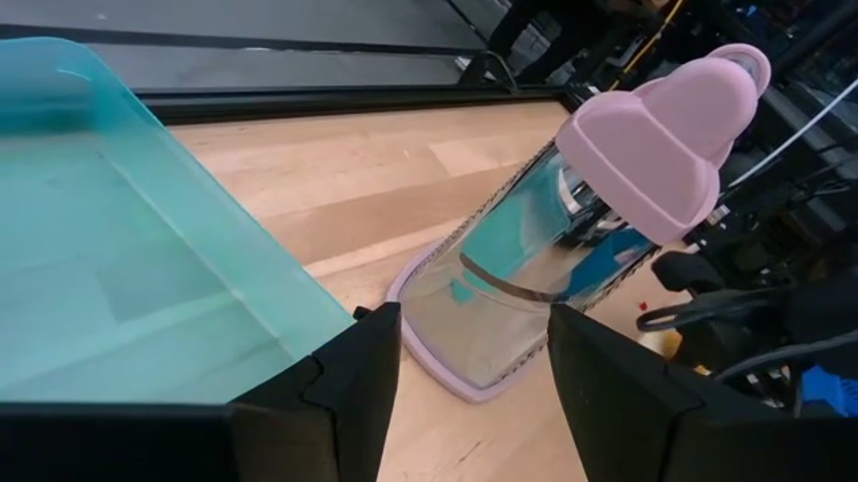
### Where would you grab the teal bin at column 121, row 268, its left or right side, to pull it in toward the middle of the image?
right

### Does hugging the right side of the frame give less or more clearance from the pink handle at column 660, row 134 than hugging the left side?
less

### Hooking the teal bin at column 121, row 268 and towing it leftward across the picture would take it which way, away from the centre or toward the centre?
away from the centre

